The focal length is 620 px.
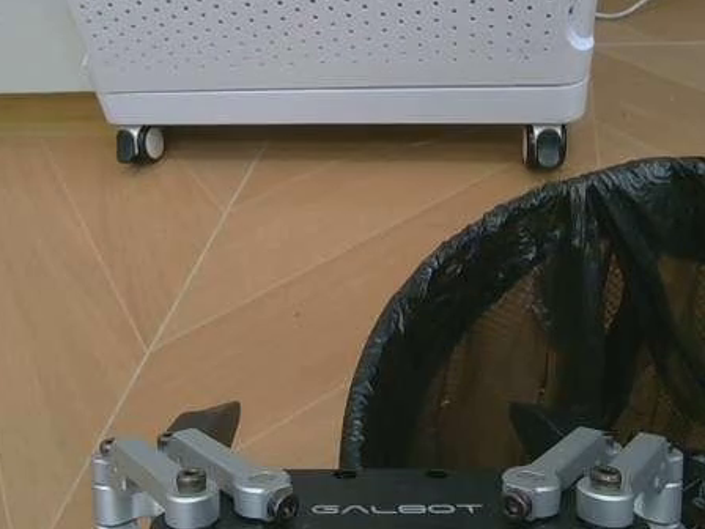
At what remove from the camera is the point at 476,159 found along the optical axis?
0.718 m

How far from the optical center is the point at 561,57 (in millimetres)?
596

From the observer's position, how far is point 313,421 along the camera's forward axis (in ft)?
1.628

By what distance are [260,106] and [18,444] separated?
1.377 ft

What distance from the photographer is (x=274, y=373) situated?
0.532 meters

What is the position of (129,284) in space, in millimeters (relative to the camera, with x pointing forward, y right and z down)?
(639, -231, 21)

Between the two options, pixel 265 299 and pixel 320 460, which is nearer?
pixel 320 460

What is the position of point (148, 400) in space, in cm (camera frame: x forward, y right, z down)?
(52.9, -17.6, 11.8)

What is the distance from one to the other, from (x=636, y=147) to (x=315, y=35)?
377 mm

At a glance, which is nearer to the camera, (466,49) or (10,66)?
(466,49)

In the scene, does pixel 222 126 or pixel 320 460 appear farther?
pixel 222 126

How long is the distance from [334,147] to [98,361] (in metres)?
0.378

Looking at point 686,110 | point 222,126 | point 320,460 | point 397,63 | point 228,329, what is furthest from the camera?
point 222,126

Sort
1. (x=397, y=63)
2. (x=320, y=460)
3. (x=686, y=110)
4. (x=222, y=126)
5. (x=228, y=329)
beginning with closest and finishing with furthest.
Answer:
(x=320, y=460), (x=228, y=329), (x=397, y=63), (x=686, y=110), (x=222, y=126)

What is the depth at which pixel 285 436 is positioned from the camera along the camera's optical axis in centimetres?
48.7

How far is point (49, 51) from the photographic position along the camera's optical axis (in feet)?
2.482

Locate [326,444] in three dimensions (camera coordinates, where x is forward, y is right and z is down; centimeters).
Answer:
(47.9, -2.0, 14.0)

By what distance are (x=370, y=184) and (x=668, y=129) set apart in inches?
13.75

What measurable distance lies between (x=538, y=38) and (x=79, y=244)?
1.745 ft

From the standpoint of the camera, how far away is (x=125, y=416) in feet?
1.704

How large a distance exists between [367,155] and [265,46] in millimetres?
178

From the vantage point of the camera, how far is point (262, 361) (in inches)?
21.42

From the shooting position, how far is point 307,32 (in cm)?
62.9
